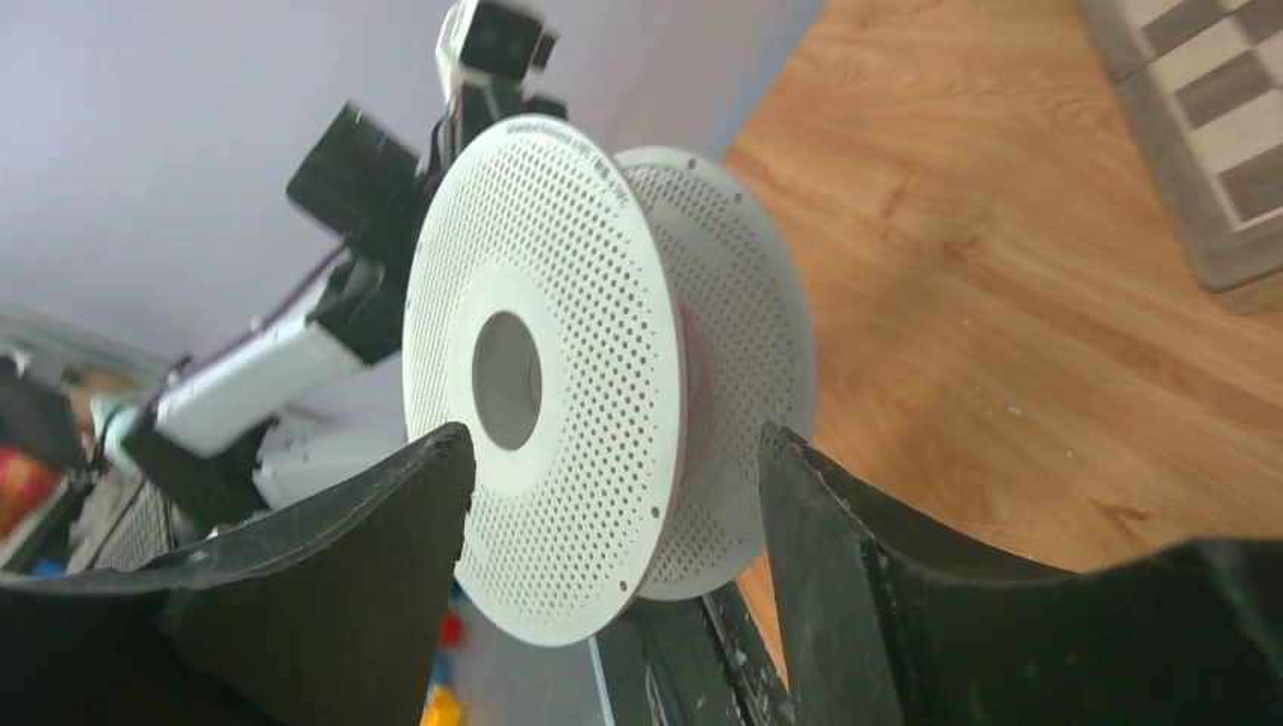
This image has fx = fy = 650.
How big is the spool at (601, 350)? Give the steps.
True span: about 19.3 cm
Endpoints: (523, 116), (683, 597)
Span in the image = sqrt((683 - 523)^2 + (597 - 116)^2) = 507 px
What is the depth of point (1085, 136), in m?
0.380
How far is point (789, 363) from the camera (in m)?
0.221
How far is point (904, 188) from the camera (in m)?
0.494
